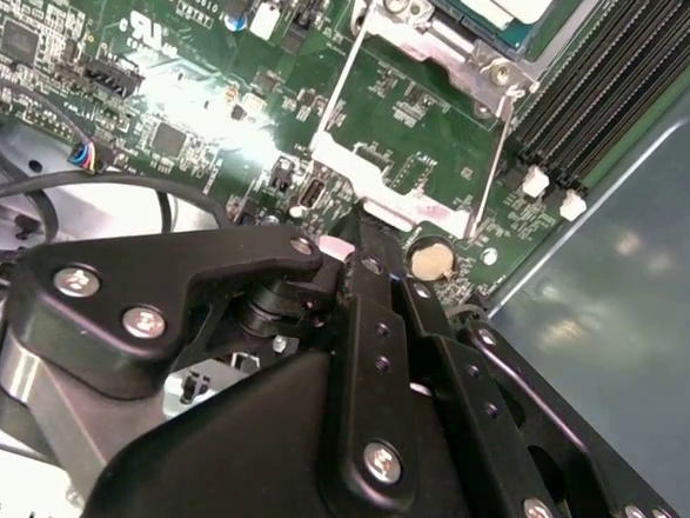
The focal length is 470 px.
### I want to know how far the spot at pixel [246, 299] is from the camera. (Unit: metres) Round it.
approx. 0.11 m

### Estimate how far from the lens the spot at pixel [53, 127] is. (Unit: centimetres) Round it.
approx. 18 cm

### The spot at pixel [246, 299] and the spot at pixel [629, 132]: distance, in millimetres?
approx. 168 mm

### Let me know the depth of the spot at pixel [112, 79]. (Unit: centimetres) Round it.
approx. 17 cm

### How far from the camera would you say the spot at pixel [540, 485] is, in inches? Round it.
approx. 3 in

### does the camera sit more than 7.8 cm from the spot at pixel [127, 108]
yes

